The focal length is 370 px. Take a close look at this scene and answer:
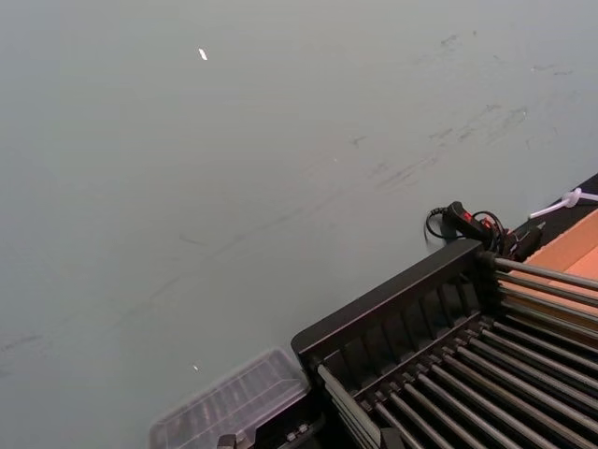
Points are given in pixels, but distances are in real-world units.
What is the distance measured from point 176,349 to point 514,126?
52.1 cm

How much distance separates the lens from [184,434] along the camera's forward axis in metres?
0.369

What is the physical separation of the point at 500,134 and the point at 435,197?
5.26 inches

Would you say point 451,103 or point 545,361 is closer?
point 545,361

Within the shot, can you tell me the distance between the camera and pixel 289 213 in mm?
410

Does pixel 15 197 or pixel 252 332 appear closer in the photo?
pixel 15 197

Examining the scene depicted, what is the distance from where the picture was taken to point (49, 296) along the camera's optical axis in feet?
1.148

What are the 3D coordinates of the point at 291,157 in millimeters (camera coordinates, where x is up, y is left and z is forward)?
(72, 12, 399)

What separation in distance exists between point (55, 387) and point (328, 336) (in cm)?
28.0

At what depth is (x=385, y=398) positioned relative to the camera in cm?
35.8

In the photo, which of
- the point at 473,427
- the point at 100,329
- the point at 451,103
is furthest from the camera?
the point at 451,103

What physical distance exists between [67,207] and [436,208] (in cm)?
41.9

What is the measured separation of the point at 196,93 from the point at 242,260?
17.5 centimetres

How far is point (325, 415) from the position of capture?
0.371 meters

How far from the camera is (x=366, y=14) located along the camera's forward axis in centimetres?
39.5

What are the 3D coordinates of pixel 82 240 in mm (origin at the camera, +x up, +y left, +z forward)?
(-15, 208, 349)

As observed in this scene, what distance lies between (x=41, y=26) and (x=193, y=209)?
19.6 centimetres

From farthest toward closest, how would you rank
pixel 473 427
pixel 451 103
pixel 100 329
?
pixel 451 103, pixel 100 329, pixel 473 427

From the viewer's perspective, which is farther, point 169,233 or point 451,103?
point 451,103

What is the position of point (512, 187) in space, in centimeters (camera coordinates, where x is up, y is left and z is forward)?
(5.4, -30.4, 53.2)

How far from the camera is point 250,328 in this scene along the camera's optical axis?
422 mm

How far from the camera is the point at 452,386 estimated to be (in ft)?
1.111

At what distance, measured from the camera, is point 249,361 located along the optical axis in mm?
430
